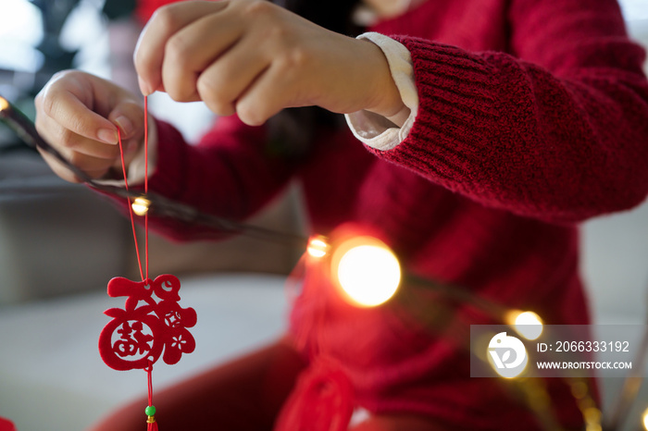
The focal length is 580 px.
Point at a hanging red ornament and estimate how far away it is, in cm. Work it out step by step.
Pixel: (146, 325)
Edge pixels: (111, 367), (179, 280)
Size in pixels = √((179 − 111)² + (367 − 280)²) = 110 px
Physical size ≈ 6.8 cm
Distance from the camera = focal length × physical size ÷ size in pixels = 580 × 6.8 ÷ 110 = 35.9 cm
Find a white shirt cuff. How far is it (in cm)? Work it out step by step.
Pixel: (406, 89)
Edge pixels: (378, 149), (399, 43)
Size in pixels = √((399 − 378)² + (149 − 43)²) = 108 px
Physical size ≈ 7.0 cm
Distance from the camera = focal length × physical size ÷ size in pixels = 580 × 7.0 ÷ 108 = 37.6 cm
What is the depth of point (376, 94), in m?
0.36
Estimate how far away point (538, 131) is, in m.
0.42
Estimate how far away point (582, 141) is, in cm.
45.1
